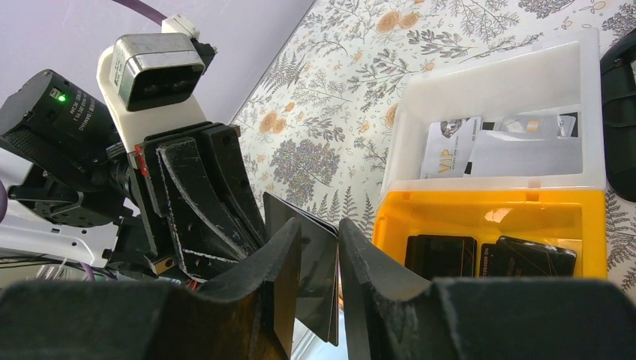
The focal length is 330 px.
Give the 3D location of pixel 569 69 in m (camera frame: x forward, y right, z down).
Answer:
(0.247, 0.191, -0.088)

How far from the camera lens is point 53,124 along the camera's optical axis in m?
0.22

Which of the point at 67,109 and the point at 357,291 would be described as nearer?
the point at 357,291

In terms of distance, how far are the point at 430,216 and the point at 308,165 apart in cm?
23.5

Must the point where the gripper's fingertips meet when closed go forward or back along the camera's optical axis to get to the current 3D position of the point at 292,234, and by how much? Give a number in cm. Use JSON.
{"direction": "back", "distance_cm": 3.2}

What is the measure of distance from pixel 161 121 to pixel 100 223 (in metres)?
0.16

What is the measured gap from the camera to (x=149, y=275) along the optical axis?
18.07 inches

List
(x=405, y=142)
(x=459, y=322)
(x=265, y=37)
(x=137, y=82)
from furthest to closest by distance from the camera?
(x=265, y=37)
(x=405, y=142)
(x=137, y=82)
(x=459, y=322)

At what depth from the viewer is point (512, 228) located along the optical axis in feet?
0.83

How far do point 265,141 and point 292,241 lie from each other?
49.1 centimetres

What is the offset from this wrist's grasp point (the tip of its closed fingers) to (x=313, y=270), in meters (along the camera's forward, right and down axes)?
(0.026, -0.003, 0.028)

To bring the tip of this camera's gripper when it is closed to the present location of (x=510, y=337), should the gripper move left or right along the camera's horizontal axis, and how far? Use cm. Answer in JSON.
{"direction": "right", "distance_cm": 1.8}

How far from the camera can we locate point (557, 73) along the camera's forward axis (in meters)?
0.25

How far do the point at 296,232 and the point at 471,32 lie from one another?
38.1cm

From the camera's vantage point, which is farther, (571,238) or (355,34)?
(355,34)

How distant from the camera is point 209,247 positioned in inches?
8.78

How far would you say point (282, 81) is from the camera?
62.9 cm

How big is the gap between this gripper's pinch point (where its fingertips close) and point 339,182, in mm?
280

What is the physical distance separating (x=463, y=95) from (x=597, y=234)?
0.557 feet

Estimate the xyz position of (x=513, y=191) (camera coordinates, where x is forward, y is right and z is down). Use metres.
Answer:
(0.213, 0.127, 0.005)

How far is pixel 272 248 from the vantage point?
0.10m

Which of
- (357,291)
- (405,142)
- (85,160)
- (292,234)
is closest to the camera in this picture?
(357,291)

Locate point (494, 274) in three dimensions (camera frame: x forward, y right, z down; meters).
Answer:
(0.266, 0.143, 0.075)

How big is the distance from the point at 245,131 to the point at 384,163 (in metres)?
0.35

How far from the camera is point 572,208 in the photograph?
0.19 meters

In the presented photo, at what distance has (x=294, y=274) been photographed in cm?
11.3
